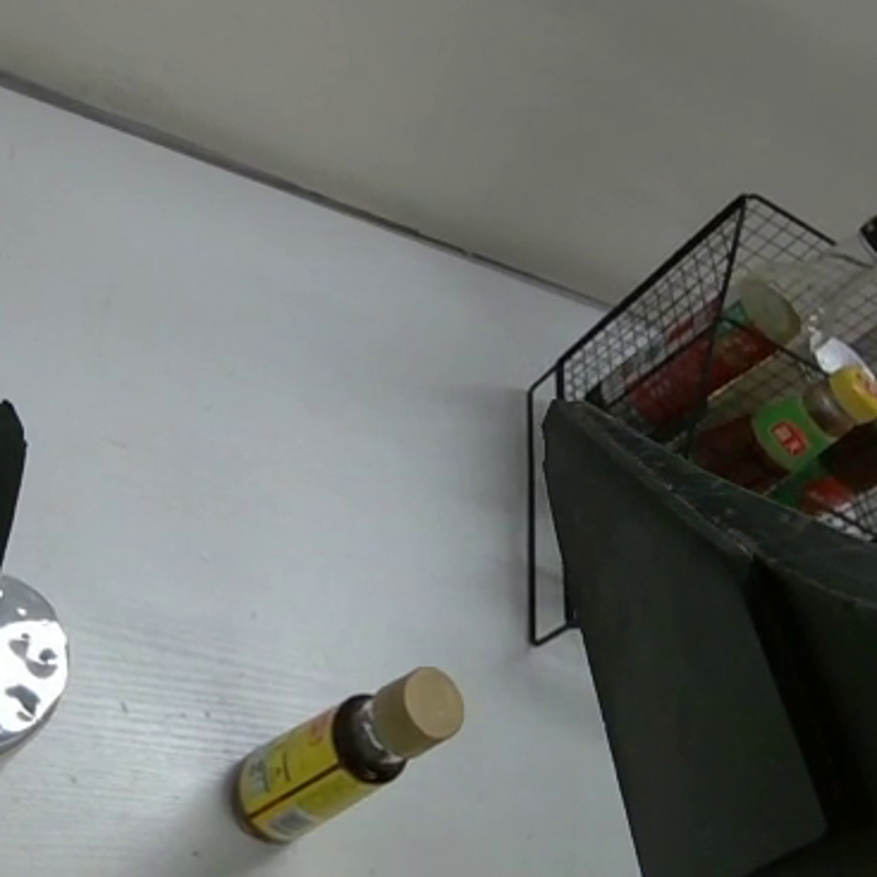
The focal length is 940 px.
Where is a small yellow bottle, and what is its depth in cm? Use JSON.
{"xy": [354, 746], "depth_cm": 37.4}
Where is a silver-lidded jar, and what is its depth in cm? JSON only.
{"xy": [15, 691], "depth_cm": 28.9}
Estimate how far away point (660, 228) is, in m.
0.84
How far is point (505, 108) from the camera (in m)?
0.74
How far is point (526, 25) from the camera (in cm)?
68.3
